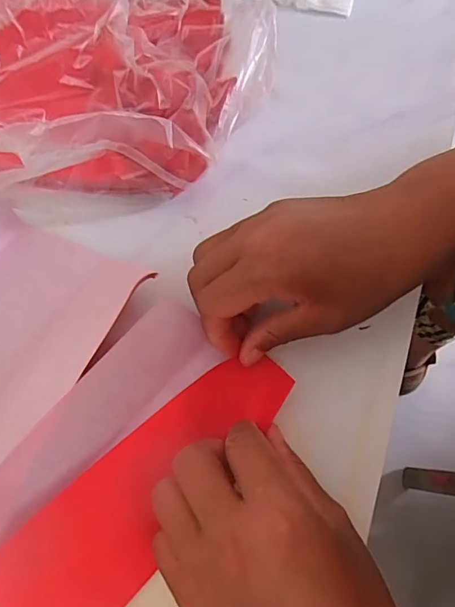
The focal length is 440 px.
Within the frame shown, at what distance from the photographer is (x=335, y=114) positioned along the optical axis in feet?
1.198

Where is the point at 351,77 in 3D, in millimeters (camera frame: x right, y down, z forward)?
(96, -179, 380)

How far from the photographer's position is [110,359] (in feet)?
0.767

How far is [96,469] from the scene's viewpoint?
8.72 inches

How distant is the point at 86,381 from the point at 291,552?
12.8 cm

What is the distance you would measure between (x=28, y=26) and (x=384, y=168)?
0.260 meters

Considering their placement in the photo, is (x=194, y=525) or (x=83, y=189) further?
(x=83, y=189)

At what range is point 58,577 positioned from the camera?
19.5 cm

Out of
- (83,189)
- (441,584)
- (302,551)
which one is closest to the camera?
(302,551)

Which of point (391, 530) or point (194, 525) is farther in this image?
point (391, 530)

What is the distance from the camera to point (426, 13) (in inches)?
16.19

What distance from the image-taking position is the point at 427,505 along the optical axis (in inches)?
25.52

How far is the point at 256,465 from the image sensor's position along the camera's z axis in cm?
19.0

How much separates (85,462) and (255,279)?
0.426 ft

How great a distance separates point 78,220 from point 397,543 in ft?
2.032

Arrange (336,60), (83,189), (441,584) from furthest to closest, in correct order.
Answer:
(441,584), (336,60), (83,189)

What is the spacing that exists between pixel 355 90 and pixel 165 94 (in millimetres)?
156

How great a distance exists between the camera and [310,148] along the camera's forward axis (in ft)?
1.152

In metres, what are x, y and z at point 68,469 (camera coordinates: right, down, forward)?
(-0.083, 0.086, 0.214)

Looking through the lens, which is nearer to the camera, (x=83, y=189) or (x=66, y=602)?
(x=66, y=602)

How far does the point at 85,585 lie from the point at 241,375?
0.136 meters

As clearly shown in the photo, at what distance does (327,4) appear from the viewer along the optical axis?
40.7cm

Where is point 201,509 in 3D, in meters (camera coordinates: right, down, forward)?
(-0.012, 0.090, 0.185)
